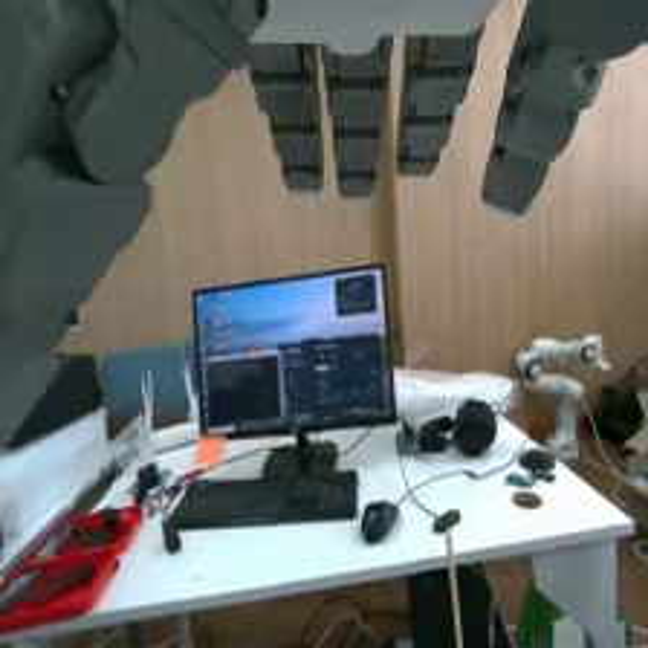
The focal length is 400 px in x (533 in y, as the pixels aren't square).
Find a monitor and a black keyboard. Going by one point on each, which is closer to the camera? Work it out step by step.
Monitor: at (305, 354), depth: about 108.4 cm
Black keyboard: at (319, 499), depth: about 92.0 cm
Depths: 92.0 < 108.4
Answer: black keyboard
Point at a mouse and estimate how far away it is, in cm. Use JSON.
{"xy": [380, 519], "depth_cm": 79.2}
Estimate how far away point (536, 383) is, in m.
2.530
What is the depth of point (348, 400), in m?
1.068
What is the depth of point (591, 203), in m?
2.734
